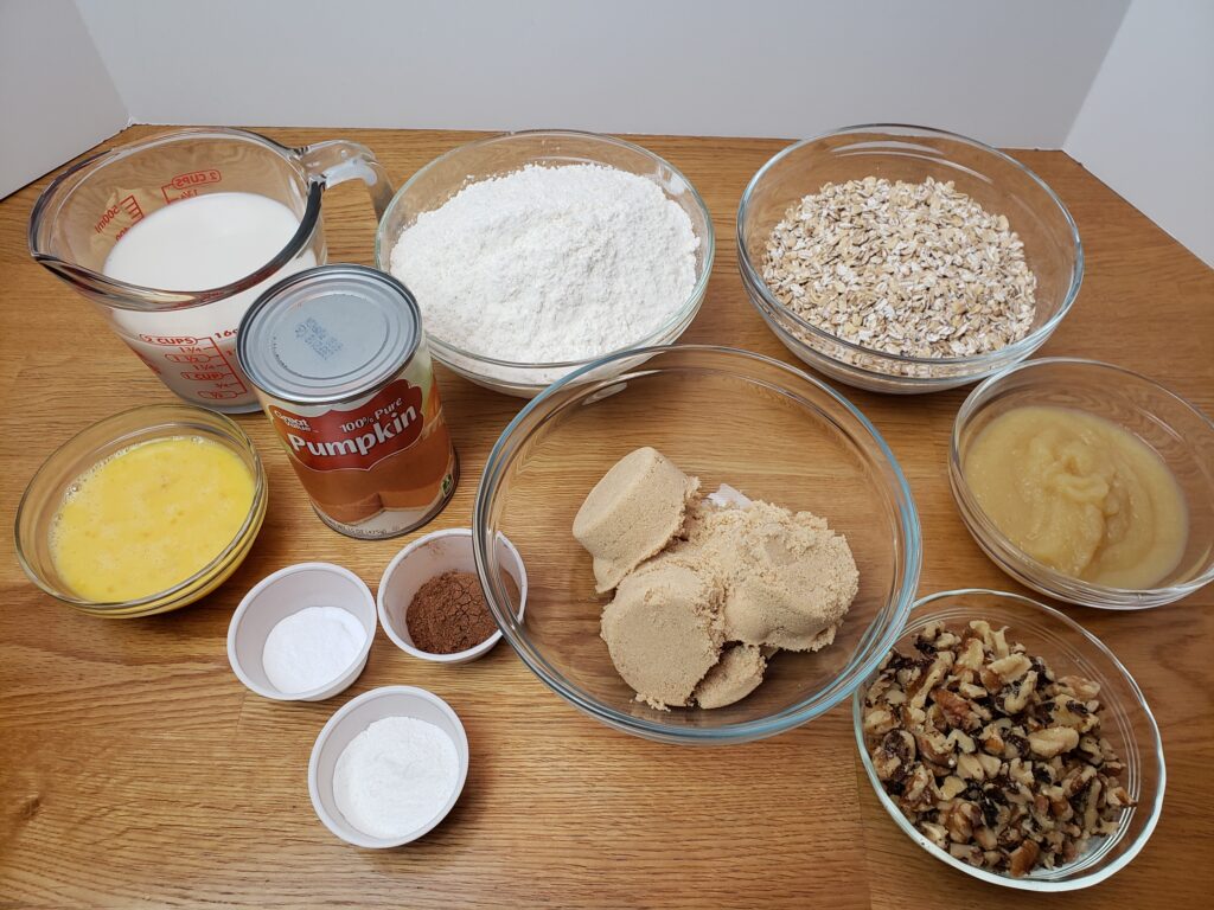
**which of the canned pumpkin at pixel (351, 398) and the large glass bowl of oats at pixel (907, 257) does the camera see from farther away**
the large glass bowl of oats

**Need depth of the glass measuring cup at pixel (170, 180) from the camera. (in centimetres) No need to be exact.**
65 cm

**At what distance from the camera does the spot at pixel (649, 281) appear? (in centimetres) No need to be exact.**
63 cm

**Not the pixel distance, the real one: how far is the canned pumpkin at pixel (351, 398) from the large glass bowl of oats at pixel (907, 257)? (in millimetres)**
317 mm

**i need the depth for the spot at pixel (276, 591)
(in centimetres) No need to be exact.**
57 cm

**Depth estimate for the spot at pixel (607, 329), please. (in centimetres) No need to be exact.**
61 cm

